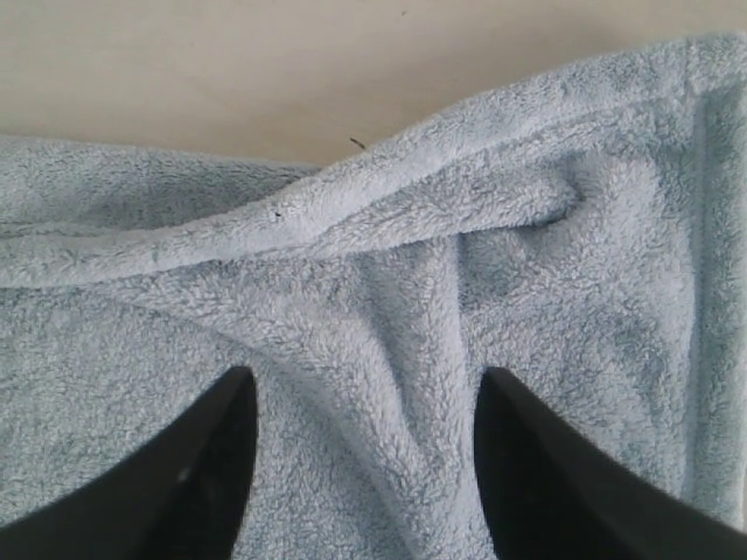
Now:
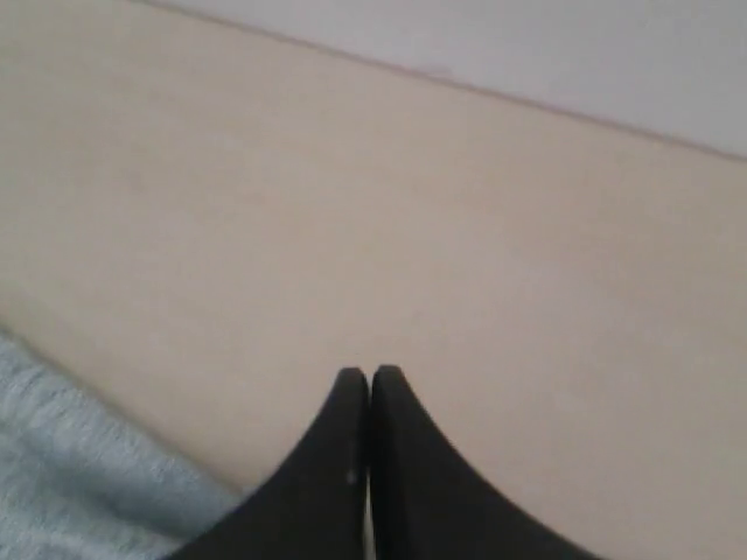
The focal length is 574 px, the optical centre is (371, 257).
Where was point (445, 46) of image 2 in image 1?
out of view
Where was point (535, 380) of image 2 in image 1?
out of view
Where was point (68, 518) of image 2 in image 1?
out of view
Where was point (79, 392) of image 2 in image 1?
out of view
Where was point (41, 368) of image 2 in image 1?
out of view
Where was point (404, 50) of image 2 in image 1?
out of view
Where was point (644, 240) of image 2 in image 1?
out of view
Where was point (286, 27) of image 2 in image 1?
out of view
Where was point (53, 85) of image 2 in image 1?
out of view
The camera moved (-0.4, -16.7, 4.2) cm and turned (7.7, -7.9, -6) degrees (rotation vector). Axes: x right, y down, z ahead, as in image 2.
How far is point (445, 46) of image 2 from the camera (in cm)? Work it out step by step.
In image 1: out of view, so can't triangulate
Depth by eye ~ 26.5 cm
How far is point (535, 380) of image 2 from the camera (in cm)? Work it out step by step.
In image 1: out of view, so can't triangulate
Depth by eye ~ 22.1 cm
